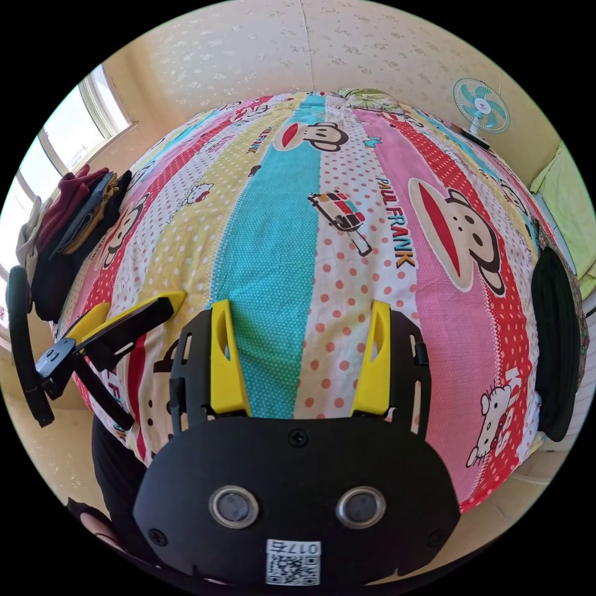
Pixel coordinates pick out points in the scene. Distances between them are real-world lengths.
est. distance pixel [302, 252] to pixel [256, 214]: 87 millimetres.
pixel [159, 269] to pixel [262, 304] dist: 158 millimetres.
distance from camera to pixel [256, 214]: 199 millimetres.
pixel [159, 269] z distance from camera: 182 millimetres.
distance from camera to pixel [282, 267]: 170 millimetres.
